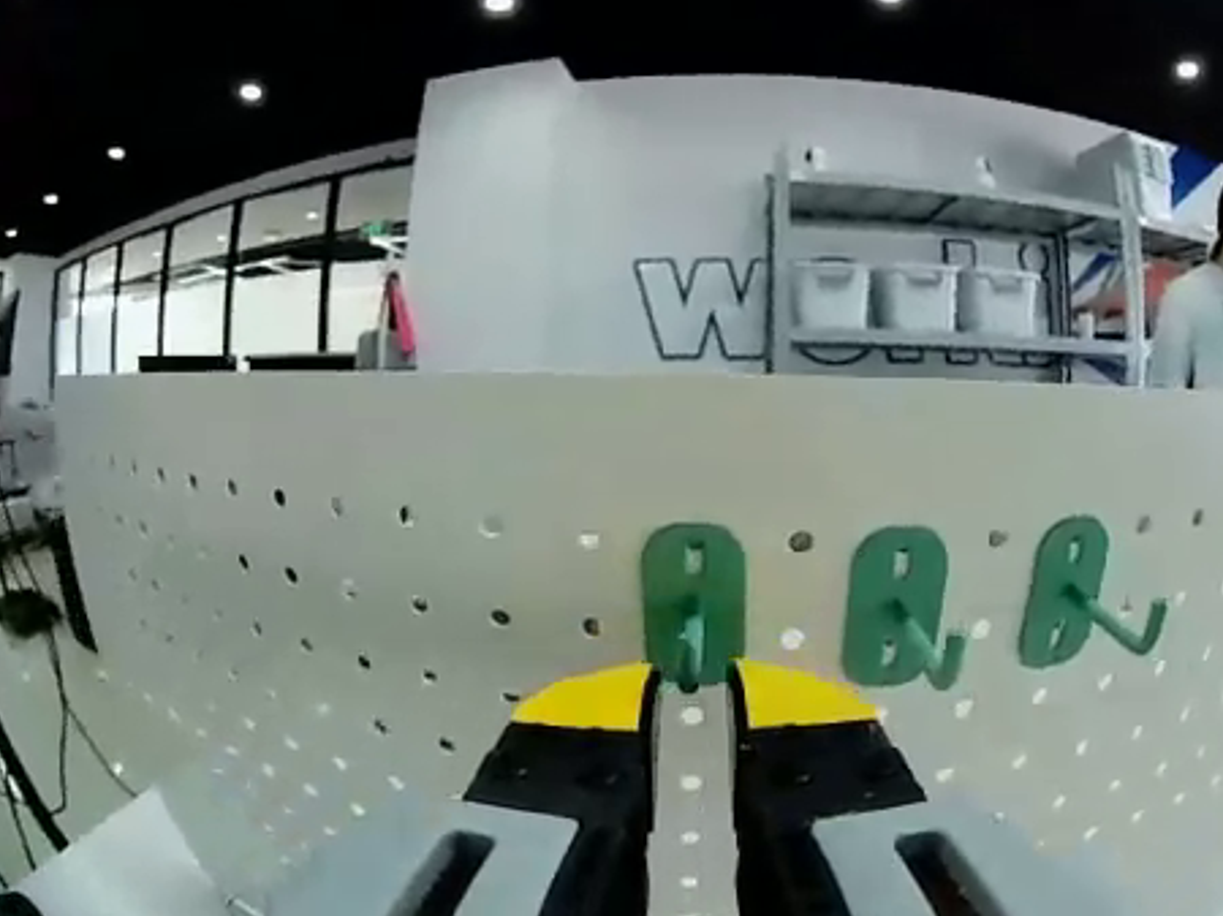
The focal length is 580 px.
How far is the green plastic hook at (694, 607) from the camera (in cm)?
13.9
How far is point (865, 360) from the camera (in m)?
2.460
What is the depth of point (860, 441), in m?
0.130
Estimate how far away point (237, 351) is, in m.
3.264
